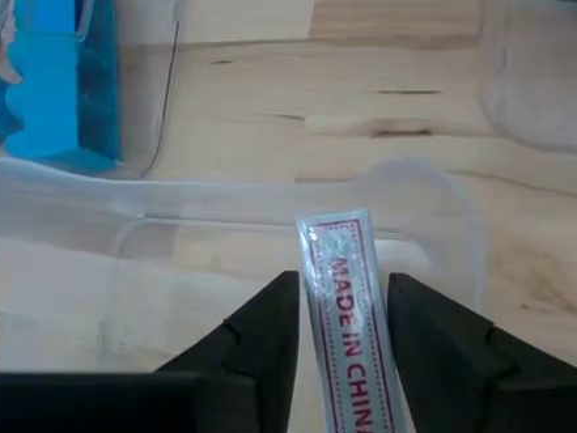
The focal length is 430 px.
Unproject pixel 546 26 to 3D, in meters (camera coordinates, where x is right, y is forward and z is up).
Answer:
(0.118, 0.190, 0.087)

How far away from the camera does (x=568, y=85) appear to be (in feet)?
0.596

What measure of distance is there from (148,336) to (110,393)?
0.678 ft

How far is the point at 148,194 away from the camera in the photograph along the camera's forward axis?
0.806 feet

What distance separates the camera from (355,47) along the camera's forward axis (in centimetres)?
22.1

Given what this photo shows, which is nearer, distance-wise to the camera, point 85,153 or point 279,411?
point 279,411

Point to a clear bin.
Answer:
(215,221)

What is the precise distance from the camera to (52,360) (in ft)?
0.807

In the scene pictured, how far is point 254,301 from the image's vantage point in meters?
0.086

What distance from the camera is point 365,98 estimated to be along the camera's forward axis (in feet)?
0.700

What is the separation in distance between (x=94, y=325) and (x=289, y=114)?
0.158 m

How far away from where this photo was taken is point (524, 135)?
18.4cm

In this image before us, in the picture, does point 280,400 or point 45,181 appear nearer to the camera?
point 280,400

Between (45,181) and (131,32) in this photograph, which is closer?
(45,181)

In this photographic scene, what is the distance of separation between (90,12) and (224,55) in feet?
0.269

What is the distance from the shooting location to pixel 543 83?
186 mm

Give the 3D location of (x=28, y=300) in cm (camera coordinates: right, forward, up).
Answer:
(-15.6, 26.1, -5.0)

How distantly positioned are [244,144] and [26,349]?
0.176 metres

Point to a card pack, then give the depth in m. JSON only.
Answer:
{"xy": [343, 322], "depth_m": 0.099}
